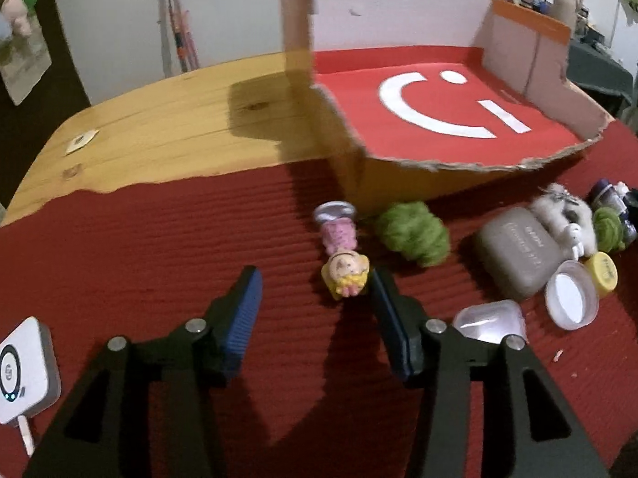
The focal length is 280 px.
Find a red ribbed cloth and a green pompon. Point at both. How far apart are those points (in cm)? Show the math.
Red ribbed cloth: pixel (135, 260), depth ≈ 14.4 cm
Green pompon: pixel (406, 227), depth ≈ 12.2 cm
Offset across the image ≈ 15.3 cm
Depth offset = 14.4 − 12.2 = 2.2 cm
Straight-line distance = √(offset across the image² + depth offset²) = √(15.3² + 2.2²) = 15.5 cm
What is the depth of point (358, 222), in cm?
15.5
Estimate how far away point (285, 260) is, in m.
0.142
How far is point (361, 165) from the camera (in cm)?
12.5
